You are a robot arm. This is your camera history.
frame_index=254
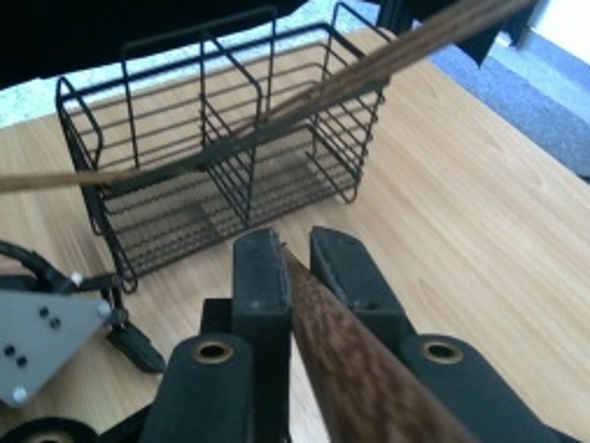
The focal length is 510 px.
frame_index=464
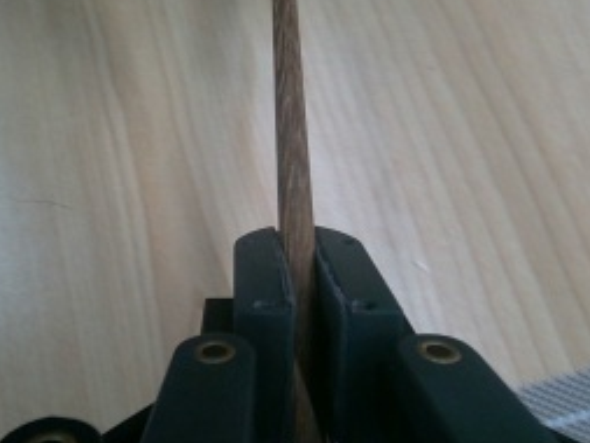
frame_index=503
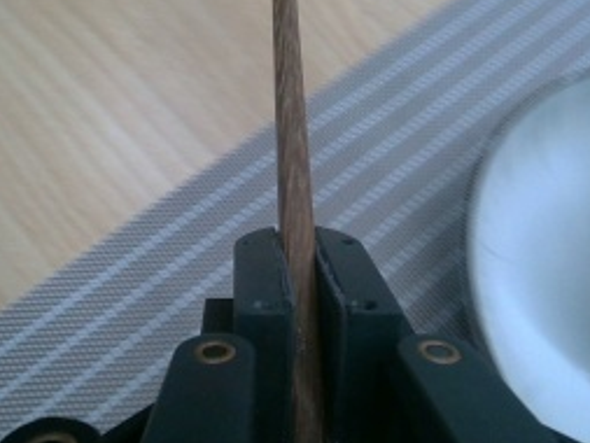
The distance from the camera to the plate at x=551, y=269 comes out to 19.3 cm.
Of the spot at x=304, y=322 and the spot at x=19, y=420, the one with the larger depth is the spot at x=19, y=420.
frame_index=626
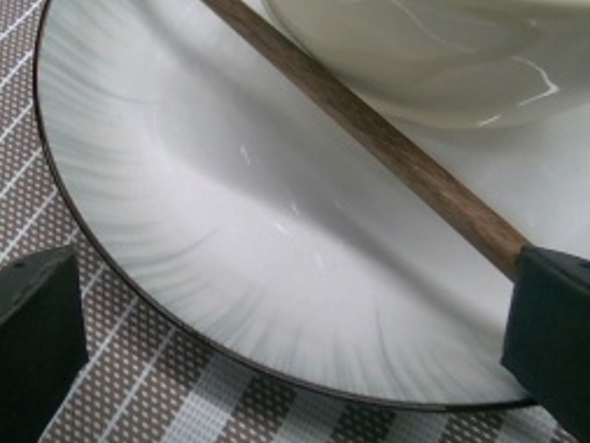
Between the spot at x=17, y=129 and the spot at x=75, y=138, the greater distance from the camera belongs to the spot at x=17, y=129.
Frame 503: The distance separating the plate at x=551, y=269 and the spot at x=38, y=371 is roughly 18.6 cm.
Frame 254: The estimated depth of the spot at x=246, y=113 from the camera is 51.4 cm.
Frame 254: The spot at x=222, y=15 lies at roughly 141.1 cm from the camera.
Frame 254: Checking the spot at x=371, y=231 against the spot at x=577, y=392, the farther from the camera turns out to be the spot at x=371, y=231.
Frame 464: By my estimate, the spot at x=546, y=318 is 17.2 cm from the camera.
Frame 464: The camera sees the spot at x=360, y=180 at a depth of 18.0 cm.
